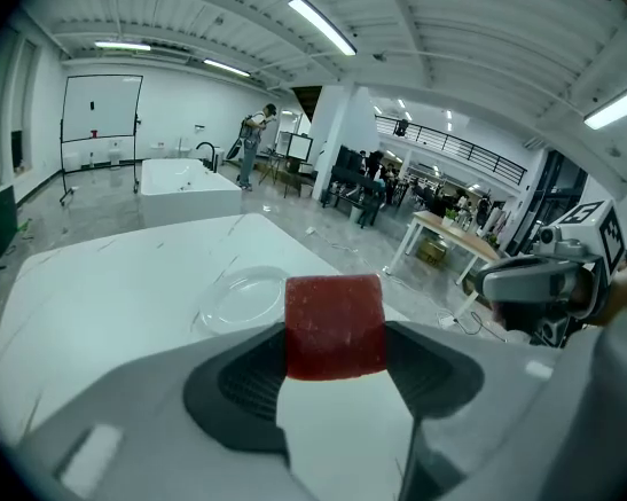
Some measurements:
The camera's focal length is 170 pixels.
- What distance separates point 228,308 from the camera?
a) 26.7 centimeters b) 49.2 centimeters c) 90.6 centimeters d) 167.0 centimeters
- a) 26.7 centimeters
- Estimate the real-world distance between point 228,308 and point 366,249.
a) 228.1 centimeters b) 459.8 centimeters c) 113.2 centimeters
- a) 228.1 centimeters
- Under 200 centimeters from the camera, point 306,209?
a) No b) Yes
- a) No
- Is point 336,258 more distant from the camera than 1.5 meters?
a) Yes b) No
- a) Yes
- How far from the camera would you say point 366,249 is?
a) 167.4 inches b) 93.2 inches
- b) 93.2 inches
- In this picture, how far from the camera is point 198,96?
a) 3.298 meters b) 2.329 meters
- a) 3.298 meters
